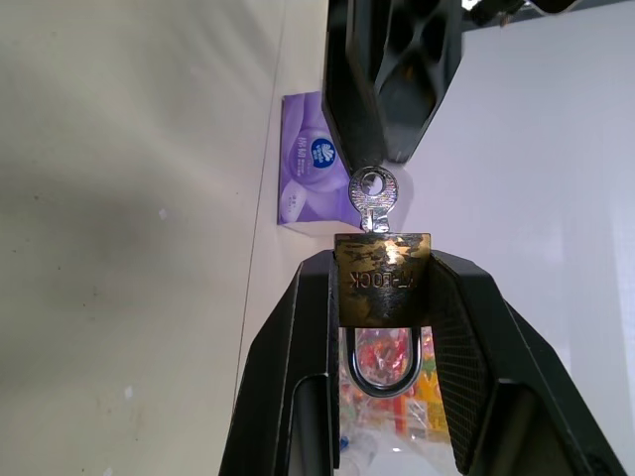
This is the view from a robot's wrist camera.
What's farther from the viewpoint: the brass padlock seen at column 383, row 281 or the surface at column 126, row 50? the surface at column 126, row 50
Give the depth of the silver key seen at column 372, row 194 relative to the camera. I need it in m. 0.101m
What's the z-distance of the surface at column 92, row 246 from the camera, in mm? 179mm
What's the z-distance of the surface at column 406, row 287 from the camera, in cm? 9.4cm
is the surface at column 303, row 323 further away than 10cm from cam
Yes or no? no
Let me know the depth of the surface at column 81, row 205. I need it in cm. 17.4cm
